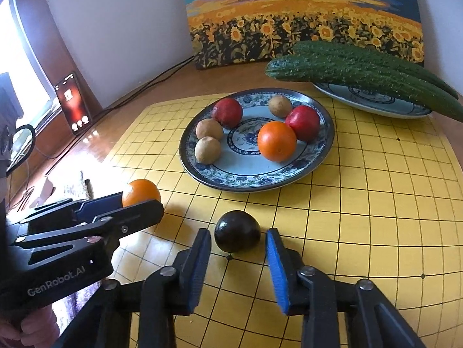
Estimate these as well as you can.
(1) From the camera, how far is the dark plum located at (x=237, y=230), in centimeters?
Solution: About 11 cm.
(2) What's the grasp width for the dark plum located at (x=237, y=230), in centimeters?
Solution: About 3 cm.
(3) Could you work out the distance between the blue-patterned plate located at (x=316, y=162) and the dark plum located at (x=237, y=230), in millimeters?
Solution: About 77 mm.
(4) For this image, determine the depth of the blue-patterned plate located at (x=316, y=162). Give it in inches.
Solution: About 5 in.
